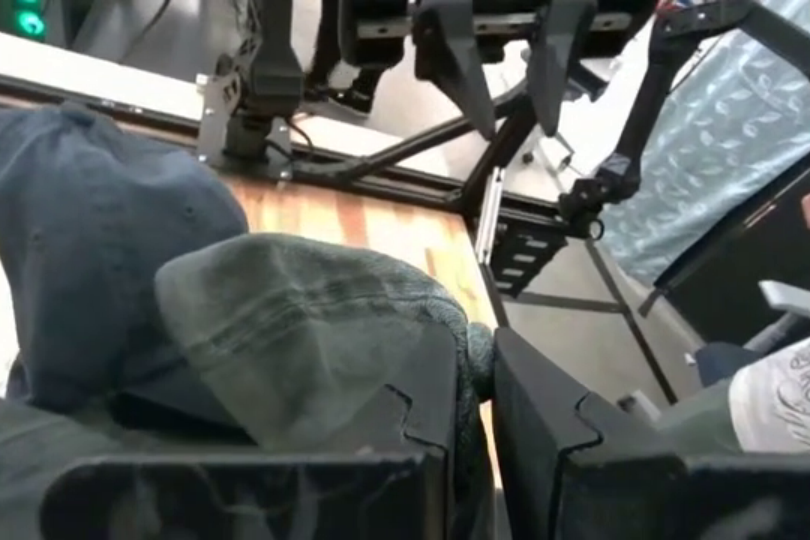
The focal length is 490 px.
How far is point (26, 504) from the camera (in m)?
0.15
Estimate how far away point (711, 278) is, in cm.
239.9
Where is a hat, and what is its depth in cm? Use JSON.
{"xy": [102, 200], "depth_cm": 22.4}
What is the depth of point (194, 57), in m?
2.05
